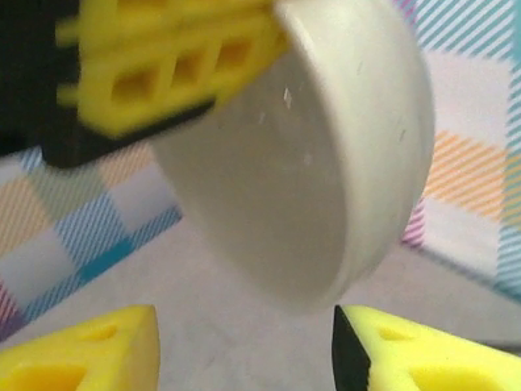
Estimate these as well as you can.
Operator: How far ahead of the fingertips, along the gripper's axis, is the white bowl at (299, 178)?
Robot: approx. 8.4 cm
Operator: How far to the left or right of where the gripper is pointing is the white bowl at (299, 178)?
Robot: right by 1.9 cm
